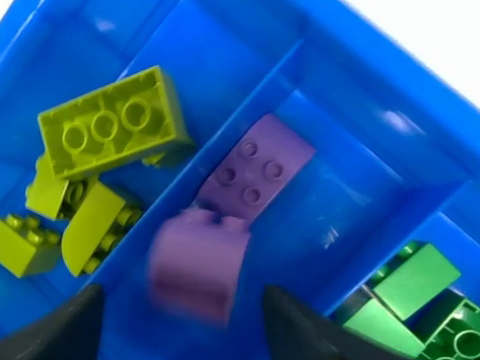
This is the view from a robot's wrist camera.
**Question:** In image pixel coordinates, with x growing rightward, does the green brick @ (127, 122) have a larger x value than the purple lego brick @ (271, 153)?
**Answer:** No

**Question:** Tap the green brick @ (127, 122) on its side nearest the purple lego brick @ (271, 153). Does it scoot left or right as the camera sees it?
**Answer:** Left

